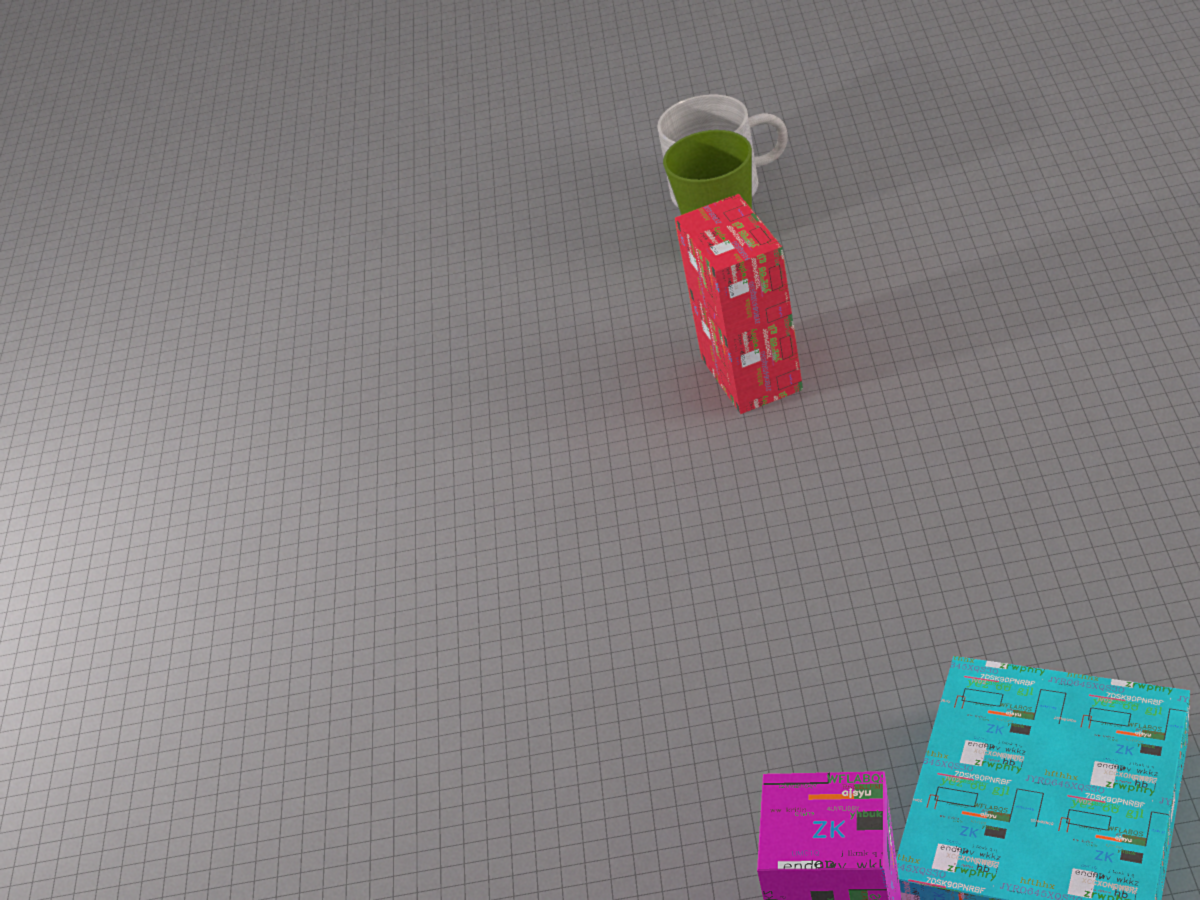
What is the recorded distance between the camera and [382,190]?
201.5 cm

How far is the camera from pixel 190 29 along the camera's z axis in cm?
237.4

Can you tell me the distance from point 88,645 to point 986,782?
2.540 feet

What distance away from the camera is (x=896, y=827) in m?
1.30

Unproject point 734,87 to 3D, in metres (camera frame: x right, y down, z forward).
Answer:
(0.148, -0.398, 2.036)

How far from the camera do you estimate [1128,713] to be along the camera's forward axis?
4.133ft

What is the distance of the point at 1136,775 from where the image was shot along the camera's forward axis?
1.22 metres

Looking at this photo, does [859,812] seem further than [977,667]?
No

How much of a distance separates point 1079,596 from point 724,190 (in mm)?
547

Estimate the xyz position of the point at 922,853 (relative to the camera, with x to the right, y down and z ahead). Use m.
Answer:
(0.210, 0.263, 1.209)

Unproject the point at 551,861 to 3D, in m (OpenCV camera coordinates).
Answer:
(-0.035, 0.295, 1.329)

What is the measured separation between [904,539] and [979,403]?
0.17 meters

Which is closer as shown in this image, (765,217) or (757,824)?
(757,824)

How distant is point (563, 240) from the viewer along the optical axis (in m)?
1.89

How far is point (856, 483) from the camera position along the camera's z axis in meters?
1.55

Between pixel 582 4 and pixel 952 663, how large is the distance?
117.6 centimetres

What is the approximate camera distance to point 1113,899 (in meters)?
1.16

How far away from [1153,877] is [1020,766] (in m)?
0.12

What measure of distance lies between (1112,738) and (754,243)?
523 mm

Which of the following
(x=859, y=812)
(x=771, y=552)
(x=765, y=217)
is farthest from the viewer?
(x=765, y=217)

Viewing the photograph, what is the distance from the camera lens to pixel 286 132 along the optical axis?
7.028 feet

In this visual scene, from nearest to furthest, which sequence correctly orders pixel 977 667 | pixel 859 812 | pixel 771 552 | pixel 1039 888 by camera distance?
pixel 859 812 < pixel 1039 888 < pixel 977 667 < pixel 771 552
